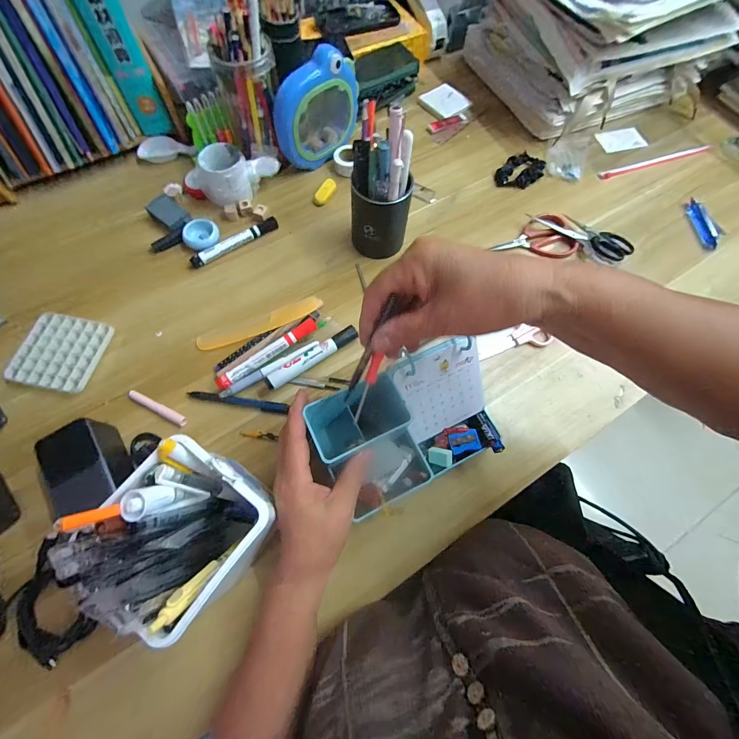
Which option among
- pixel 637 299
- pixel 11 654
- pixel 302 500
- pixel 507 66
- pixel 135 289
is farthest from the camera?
pixel 507 66

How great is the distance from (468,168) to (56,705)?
83.8 cm

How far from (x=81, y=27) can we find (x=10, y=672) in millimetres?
733

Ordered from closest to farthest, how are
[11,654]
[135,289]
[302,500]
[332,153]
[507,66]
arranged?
[302,500], [11,654], [135,289], [332,153], [507,66]

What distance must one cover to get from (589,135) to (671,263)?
287 millimetres

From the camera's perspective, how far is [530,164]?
22.16 inches

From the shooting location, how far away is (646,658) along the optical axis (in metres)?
0.185

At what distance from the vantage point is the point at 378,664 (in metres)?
0.251

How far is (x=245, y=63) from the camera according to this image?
1.382 ft

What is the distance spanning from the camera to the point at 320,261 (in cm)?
48.9

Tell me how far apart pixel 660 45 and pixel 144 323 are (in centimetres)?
90.6

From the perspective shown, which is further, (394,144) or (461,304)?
(394,144)

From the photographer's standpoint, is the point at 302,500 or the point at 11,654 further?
the point at 11,654

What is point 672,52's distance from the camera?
0.548 metres

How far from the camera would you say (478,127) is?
596 mm

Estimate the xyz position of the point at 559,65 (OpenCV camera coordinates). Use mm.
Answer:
(300, -479, 513)

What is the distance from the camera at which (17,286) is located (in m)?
0.456

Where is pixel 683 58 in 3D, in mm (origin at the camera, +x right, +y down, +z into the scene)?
(548, -543, 568)

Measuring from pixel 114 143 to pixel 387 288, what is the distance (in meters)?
0.598

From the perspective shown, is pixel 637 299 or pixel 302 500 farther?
pixel 302 500

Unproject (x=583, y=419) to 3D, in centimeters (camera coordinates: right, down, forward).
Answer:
(27.0, 6.3, 41.2)

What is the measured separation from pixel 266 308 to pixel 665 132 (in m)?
0.796

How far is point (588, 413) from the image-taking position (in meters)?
0.415
